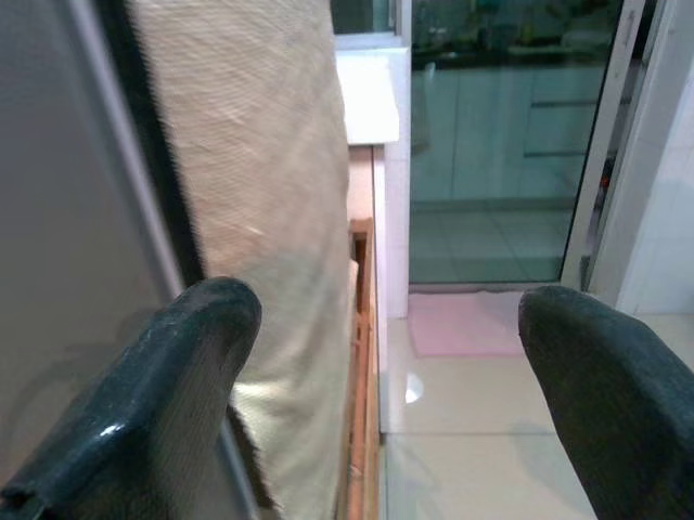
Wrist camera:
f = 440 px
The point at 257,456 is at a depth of 19.4 centimeters.
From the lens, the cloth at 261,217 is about 17.5 centimeters away.
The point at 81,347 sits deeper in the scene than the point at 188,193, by 2.1 centimeters.
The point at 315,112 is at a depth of 27.4 centimeters.
